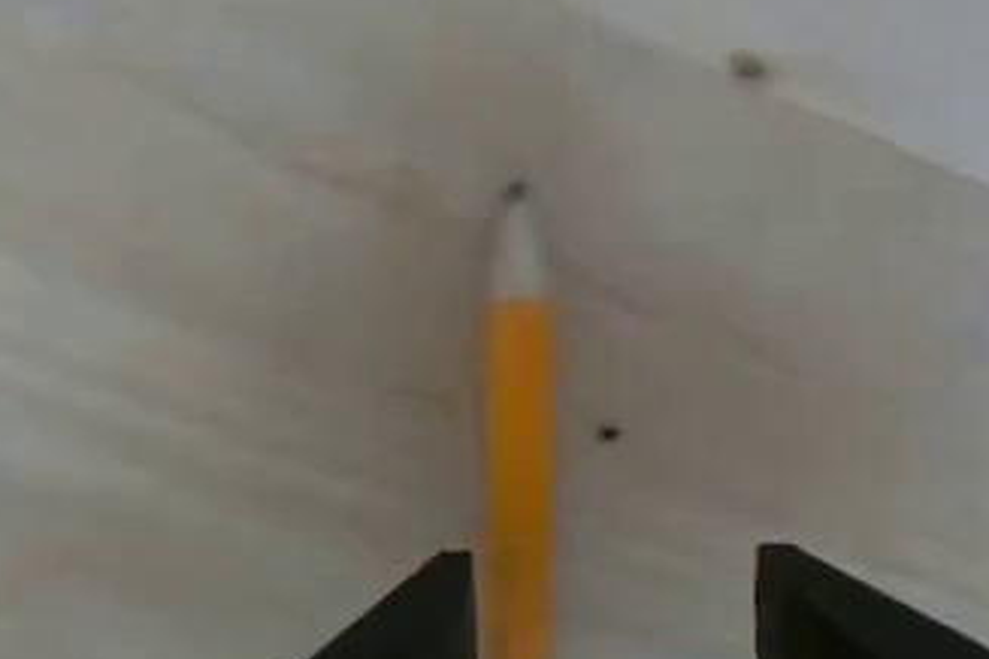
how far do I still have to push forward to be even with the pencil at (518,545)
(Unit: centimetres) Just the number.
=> 1.1
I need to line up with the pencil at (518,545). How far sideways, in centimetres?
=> 1.0 left
